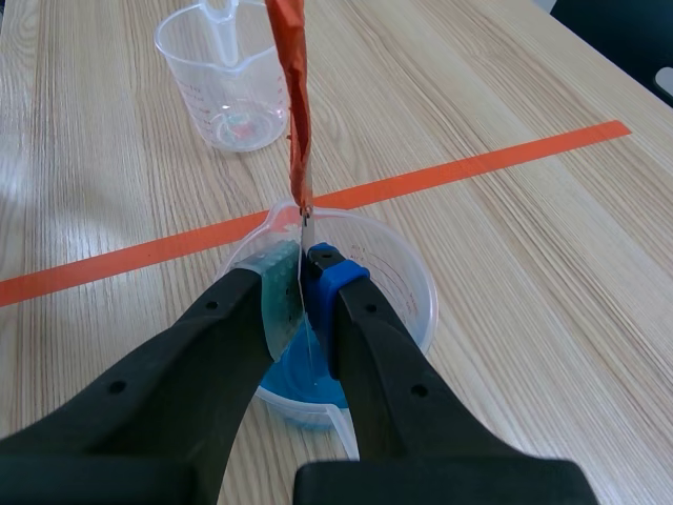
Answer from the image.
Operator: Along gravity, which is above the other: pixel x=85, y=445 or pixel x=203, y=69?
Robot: pixel x=85, y=445
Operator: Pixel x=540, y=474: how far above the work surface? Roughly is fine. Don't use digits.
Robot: nineteen centimetres
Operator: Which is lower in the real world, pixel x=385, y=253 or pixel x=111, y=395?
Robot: pixel x=385, y=253
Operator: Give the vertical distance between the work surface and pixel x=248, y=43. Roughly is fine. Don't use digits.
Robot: five centimetres
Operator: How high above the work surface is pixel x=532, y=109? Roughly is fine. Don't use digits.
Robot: zero centimetres
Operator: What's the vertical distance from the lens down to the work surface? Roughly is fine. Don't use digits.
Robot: twenty-four centimetres
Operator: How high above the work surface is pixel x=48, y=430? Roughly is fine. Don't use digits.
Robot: eighteen centimetres
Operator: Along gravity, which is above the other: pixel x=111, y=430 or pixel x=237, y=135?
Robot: pixel x=111, y=430
